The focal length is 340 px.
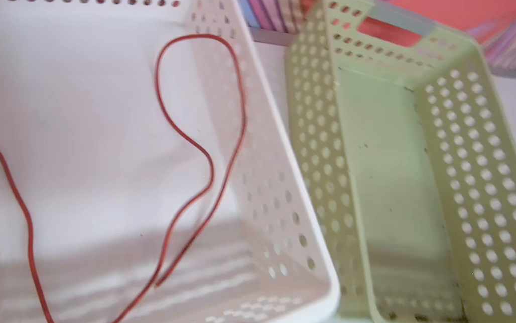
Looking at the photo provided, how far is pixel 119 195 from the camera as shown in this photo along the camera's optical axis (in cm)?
25.3

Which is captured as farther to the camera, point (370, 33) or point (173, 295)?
point (370, 33)

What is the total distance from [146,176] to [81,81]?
98 millimetres

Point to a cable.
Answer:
[238, 114]

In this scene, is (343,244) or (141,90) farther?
(141,90)

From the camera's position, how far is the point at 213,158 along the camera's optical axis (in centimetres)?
30.8

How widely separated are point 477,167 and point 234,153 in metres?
0.28

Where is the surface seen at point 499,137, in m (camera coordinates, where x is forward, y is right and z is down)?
(0.398, 0.237, -0.022)

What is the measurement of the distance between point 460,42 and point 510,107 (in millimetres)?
240

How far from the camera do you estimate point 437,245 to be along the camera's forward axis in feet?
1.33

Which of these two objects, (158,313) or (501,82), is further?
(501,82)

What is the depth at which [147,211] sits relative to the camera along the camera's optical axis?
26.0 centimetres

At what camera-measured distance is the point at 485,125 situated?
0.41 m

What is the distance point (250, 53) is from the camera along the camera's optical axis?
269 mm

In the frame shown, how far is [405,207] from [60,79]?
0.37 meters

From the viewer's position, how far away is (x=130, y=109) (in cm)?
28.5

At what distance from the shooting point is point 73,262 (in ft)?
0.72

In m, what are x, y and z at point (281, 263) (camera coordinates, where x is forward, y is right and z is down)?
(0.260, 0.015, 0.072)
